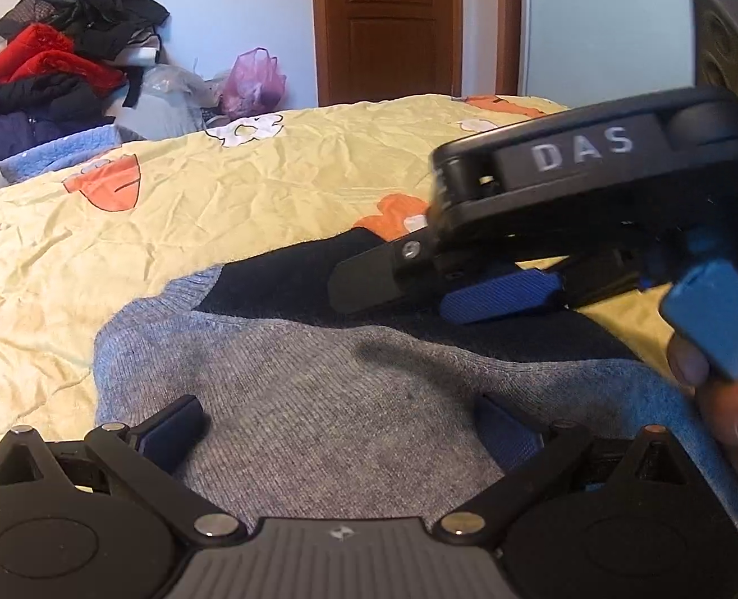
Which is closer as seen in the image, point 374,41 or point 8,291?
point 8,291

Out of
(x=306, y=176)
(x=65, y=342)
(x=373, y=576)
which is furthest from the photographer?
(x=306, y=176)

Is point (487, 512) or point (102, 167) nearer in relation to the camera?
point (487, 512)

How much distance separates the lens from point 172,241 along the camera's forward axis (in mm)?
280

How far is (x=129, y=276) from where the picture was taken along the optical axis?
246 mm

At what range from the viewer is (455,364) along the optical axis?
14.2 centimetres

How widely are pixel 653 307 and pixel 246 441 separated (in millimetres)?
240

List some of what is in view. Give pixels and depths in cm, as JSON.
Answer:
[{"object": "yellow flowered bedspread", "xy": [65, 275], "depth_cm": 24.4}, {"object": "pink plastic bag", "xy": [255, 76], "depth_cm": 164.7}, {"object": "small grey-blue knit sweater", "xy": [324, 375], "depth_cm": 14.2}, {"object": "brown wooden door", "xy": [385, 10], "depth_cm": 190.8}]

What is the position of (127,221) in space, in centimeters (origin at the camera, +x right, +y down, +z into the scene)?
(-19.8, -6.5, 30.1)

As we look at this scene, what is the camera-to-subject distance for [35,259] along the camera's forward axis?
0.837 feet

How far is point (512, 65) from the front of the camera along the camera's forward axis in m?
1.19

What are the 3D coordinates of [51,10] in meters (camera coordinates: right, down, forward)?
(-1.157, -1.093, 0.932)

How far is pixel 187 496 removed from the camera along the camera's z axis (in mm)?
65

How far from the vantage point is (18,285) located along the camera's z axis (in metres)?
0.23

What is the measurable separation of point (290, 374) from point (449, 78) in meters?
2.60

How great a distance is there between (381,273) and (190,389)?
7.8cm

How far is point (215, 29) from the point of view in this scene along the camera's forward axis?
168.2 centimetres

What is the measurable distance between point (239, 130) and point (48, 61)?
3.860 ft
